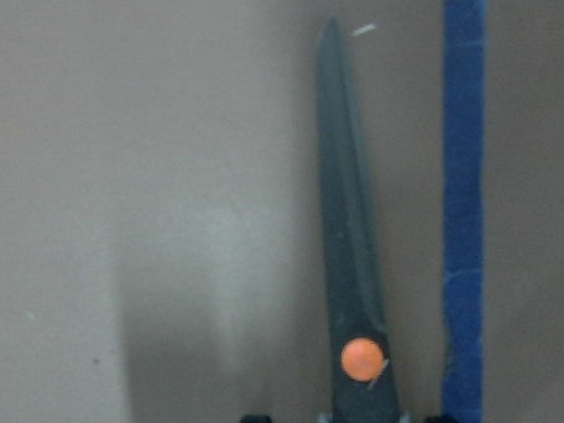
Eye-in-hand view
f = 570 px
- What's the camera depth reading for the spot at pixel 160,379?
A. 14.7 cm B. 8.7 cm C. 5.1 cm
- A
- Let me check the distance from the spot at pixel 374,155 to the spot at pixel 497,247.
A. 2.3 cm B. 3.8 cm
- B
- What distance separates the spot at pixel 95,372 from the camera?
A. 21.8 cm B. 14.8 cm
- B
- Estimate the distance from the camera to the spot at pixel 76,151.
A. 4.3 cm B. 7.8 cm C. 14.4 cm
- C
- What's the depth to the spot at pixel 374,155?
A. 8.0 cm B. 24.5 cm C. 14.0 cm
- C
- How much distance separates the camera from the spot at pixel 497,247?
A. 14.0 cm B. 28.8 cm
- A
